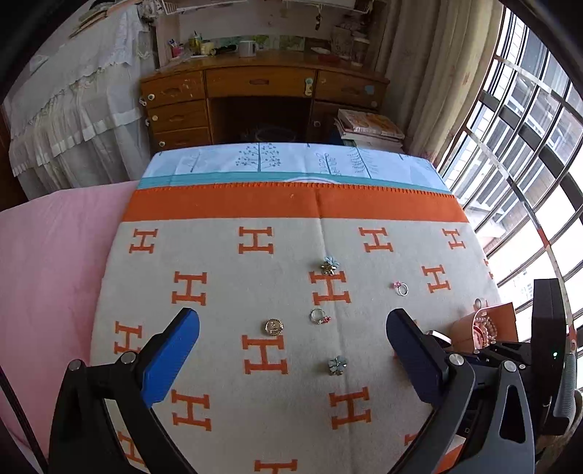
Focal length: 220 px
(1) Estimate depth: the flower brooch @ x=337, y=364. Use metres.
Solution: 0.219 m.
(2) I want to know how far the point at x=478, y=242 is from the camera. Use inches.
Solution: Depth: 13.3 in.
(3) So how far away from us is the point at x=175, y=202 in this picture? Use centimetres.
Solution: I'd say 32.8 cm.
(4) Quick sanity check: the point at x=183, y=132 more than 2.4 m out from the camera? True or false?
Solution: false
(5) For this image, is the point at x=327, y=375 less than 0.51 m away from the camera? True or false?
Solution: true
